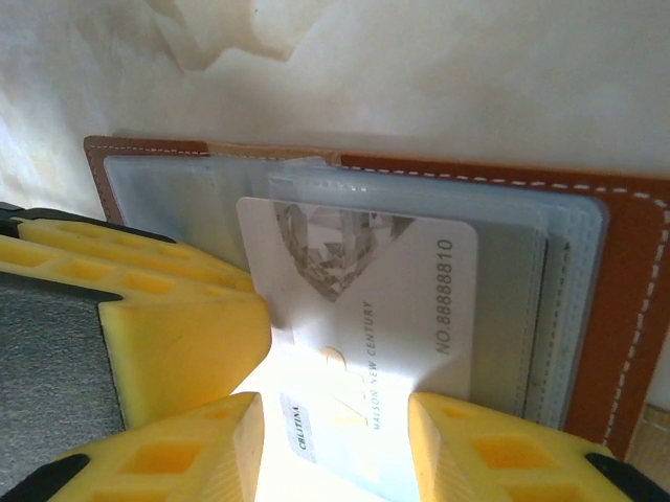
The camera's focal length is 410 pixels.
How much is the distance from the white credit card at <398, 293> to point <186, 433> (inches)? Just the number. 1.8
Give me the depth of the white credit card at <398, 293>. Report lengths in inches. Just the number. 3.3
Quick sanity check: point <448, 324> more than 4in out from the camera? no
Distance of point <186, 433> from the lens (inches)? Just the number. 2.8
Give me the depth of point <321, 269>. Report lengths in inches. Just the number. 3.6
